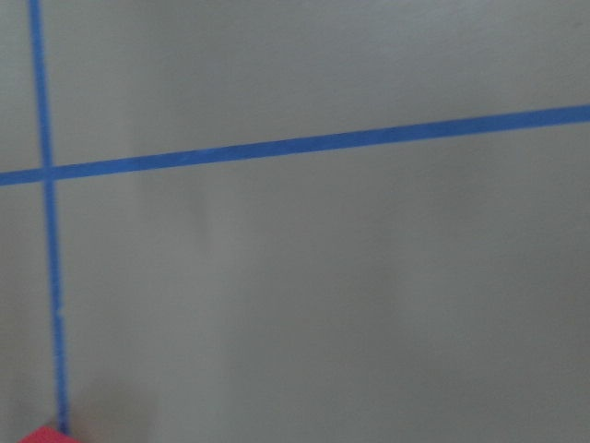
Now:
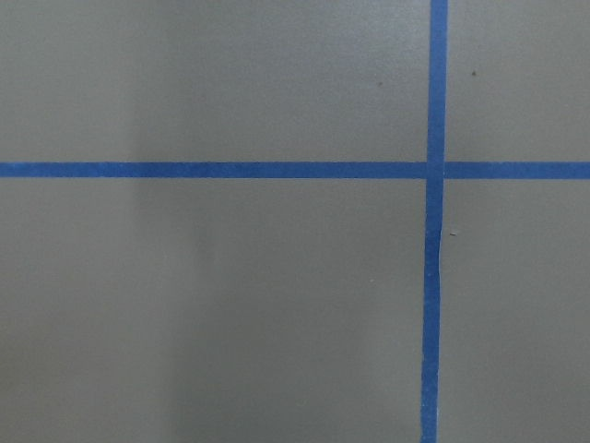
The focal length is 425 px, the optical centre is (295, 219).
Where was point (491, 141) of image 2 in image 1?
out of view
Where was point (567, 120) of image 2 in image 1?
out of view
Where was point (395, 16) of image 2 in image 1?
out of view
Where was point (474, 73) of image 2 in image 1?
out of view
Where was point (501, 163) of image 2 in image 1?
out of view
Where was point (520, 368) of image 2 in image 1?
out of view
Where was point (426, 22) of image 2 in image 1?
out of view
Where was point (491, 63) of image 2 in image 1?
out of view
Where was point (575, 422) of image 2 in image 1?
out of view
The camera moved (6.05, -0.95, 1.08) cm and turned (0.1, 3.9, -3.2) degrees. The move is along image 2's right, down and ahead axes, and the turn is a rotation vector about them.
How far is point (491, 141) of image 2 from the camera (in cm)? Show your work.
Match in image 1: out of view, so can't triangulate
Depth ≈ 26.0 cm
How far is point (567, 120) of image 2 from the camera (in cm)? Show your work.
Match in image 1: out of view, so can't triangulate
Depth ≈ 25.6 cm
